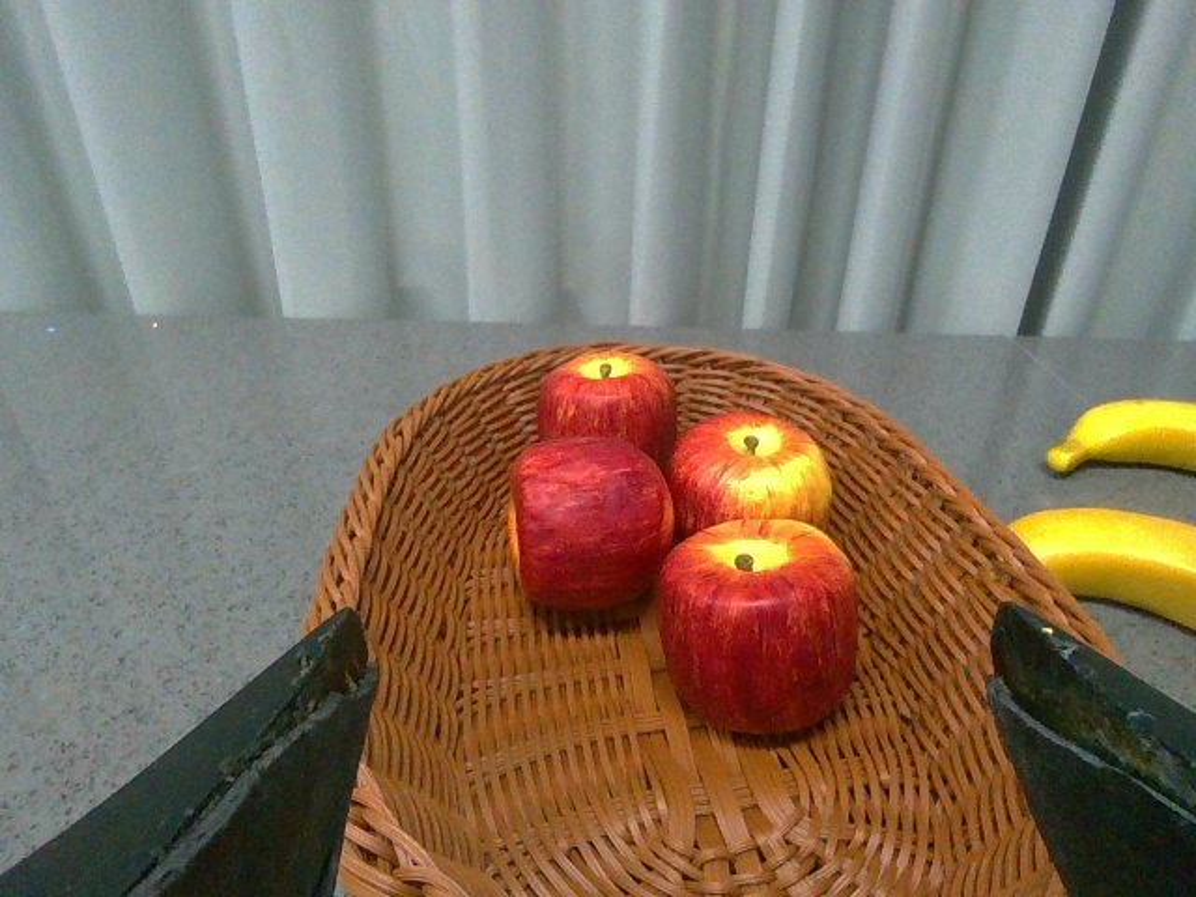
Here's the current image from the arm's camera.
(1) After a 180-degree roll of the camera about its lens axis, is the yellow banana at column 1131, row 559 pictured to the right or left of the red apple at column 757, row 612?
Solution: left
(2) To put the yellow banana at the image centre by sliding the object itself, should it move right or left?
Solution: left
